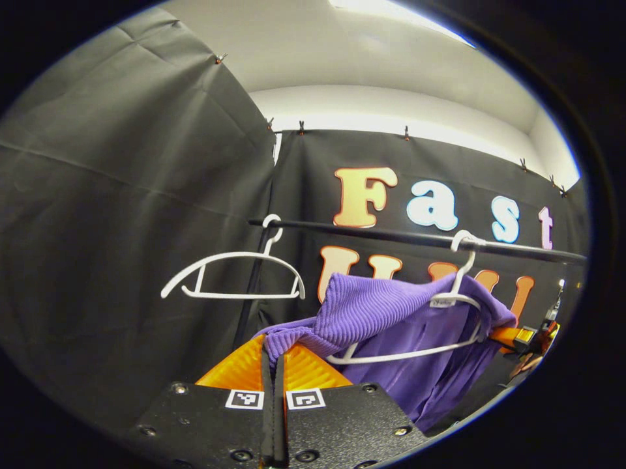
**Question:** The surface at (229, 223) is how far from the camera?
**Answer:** about 67.8 centimeters

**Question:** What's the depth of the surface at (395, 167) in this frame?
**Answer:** about 83.8 centimeters

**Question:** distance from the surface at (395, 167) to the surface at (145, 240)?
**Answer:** about 95.6 centimeters

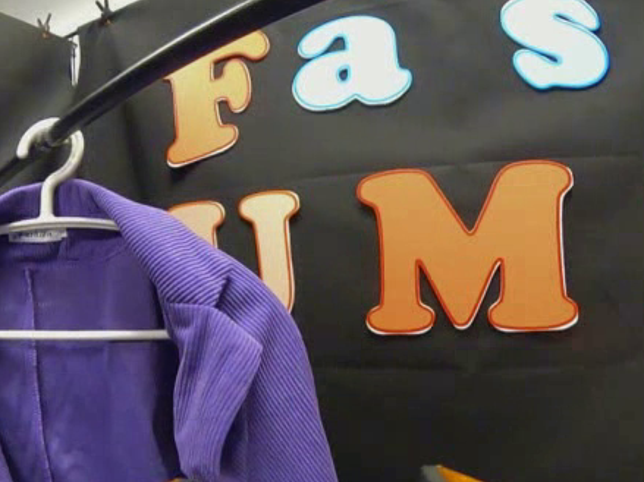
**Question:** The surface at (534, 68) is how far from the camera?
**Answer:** about 77.9 centimeters

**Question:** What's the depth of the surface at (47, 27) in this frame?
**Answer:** about 114.6 centimeters

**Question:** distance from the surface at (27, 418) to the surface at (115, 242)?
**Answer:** about 20.2 centimeters

